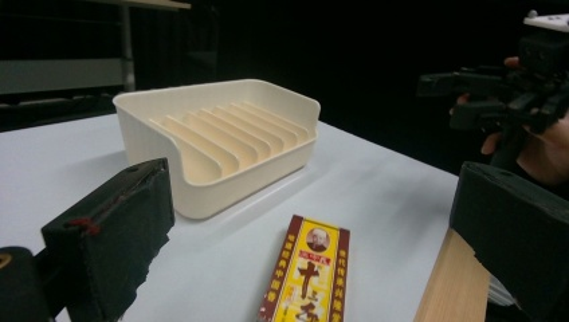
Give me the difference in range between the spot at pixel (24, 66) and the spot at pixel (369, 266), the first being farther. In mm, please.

roughly 1102 millimetres

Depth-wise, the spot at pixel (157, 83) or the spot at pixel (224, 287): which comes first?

the spot at pixel (224, 287)

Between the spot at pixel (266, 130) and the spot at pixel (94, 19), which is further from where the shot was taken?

the spot at pixel (94, 19)

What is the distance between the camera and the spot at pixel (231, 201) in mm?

roughly 314 millimetres

